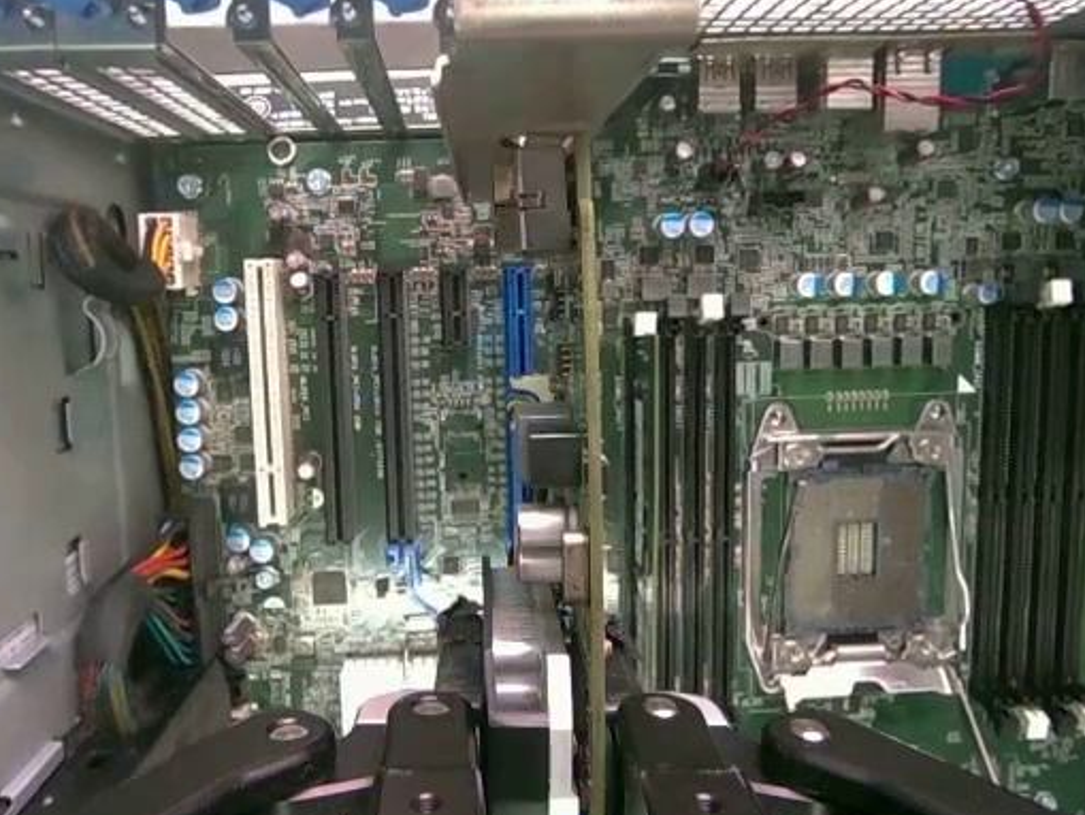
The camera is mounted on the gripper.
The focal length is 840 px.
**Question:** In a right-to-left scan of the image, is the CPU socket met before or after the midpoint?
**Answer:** before

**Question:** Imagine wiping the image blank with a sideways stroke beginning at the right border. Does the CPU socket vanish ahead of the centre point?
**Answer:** yes

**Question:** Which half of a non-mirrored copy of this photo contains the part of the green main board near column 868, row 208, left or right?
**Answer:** right

